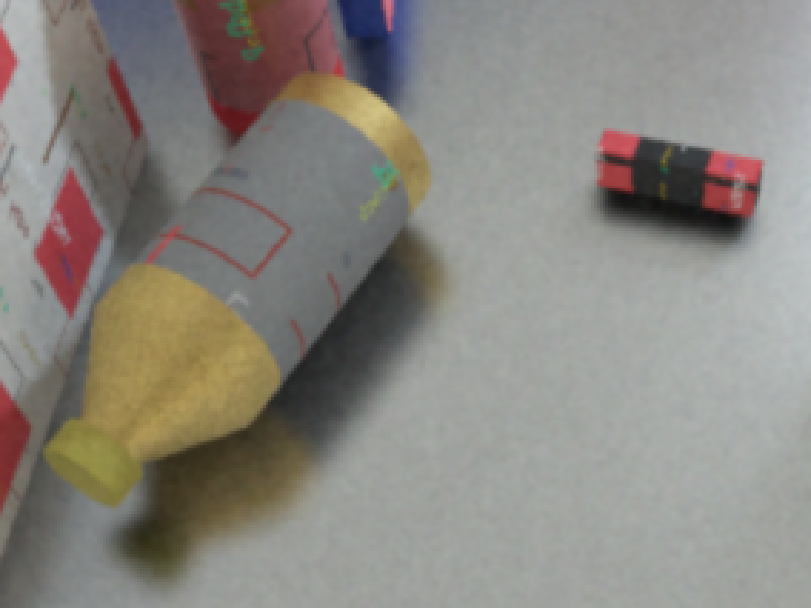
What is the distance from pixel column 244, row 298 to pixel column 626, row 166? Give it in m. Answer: 0.16
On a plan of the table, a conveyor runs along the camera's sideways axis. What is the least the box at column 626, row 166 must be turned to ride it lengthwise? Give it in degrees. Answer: 21
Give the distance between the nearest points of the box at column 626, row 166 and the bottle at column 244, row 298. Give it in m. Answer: 0.06
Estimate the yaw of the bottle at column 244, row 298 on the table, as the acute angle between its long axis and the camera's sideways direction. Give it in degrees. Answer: 57
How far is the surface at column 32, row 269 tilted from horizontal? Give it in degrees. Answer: 90
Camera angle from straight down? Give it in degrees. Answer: 38
